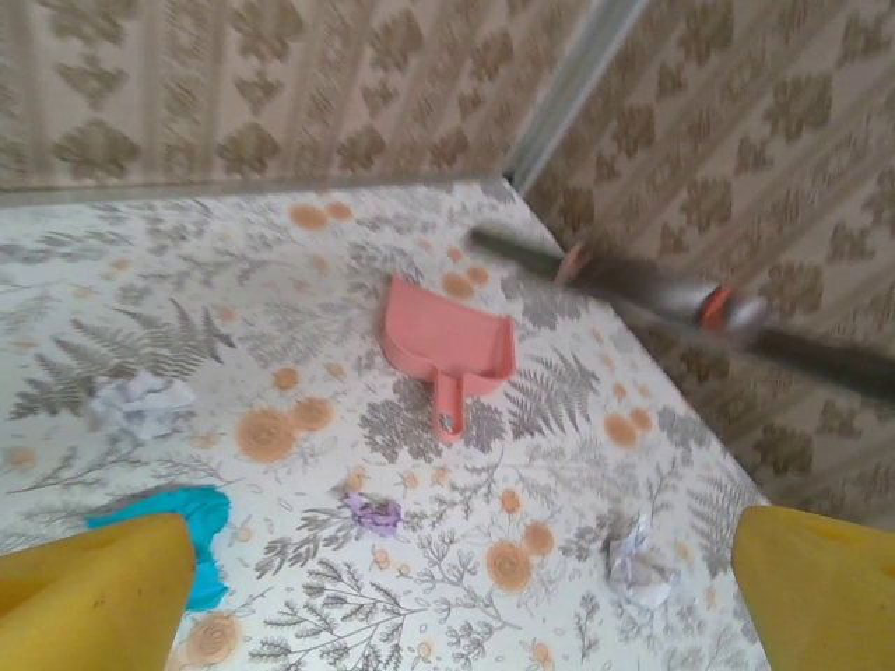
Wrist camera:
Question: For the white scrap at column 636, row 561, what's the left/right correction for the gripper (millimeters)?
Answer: 156 mm to the right.

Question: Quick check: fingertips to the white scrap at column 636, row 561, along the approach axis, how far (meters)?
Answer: Around 0.266 m.

